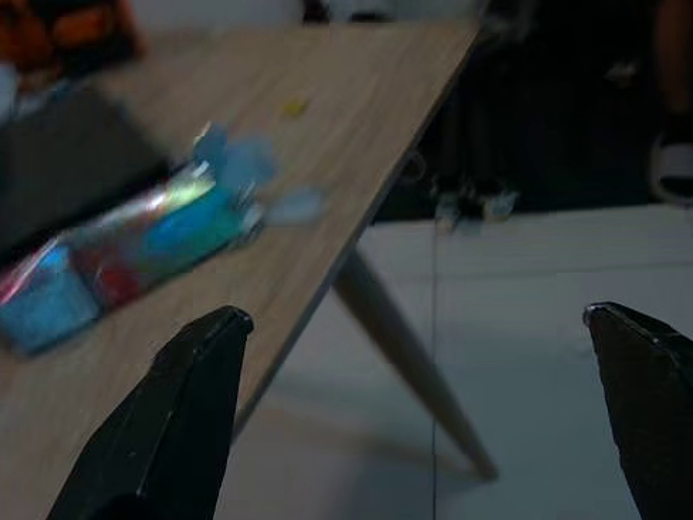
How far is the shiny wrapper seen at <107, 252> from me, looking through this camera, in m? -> around 0.312 m
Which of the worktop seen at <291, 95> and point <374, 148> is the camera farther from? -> the worktop seen at <291, 95>
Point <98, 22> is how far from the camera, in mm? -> around 592 mm
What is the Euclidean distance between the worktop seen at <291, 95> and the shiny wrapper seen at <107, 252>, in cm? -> around 22.2 cm
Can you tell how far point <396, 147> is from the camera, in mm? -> around 387 mm
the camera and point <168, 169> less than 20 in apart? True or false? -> true
